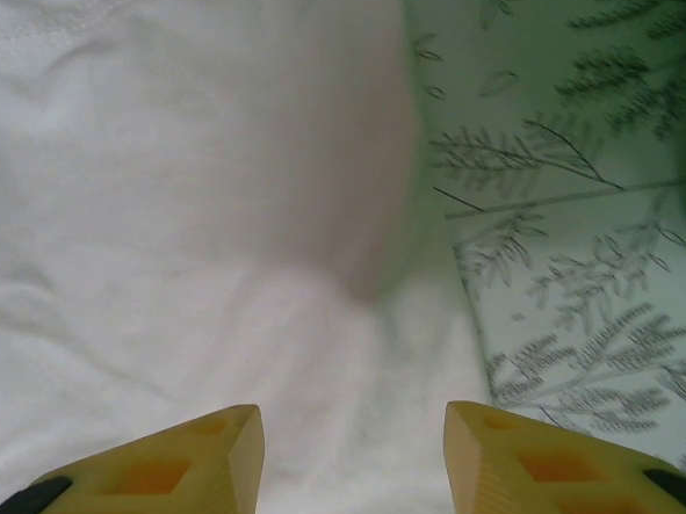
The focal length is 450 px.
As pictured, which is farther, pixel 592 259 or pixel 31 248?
pixel 31 248

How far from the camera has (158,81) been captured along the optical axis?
0.144m

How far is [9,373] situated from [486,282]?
16.1 centimetres

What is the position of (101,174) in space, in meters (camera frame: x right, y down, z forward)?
(-0.079, -0.027, 0.148)

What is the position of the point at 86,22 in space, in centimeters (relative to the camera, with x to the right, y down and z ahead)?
(-8.4, -7.6, 14.6)

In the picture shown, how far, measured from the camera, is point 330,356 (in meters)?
0.142

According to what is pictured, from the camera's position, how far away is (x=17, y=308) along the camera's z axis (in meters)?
0.153

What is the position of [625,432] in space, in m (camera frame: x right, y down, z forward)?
(0.084, 0.052, 0.133)

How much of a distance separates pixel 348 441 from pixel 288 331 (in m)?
0.039

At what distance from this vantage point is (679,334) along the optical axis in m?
0.130

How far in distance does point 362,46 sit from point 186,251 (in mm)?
84

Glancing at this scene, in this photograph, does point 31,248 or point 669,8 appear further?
point 31,248

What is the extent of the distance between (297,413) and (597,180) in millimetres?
115

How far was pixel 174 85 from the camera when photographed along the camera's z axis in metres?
0.144

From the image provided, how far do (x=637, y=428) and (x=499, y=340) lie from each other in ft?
0.157

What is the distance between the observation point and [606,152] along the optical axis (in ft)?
0.426

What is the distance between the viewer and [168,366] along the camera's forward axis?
0.148 meters

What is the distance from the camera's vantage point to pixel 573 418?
0.134 m

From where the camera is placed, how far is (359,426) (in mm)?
142
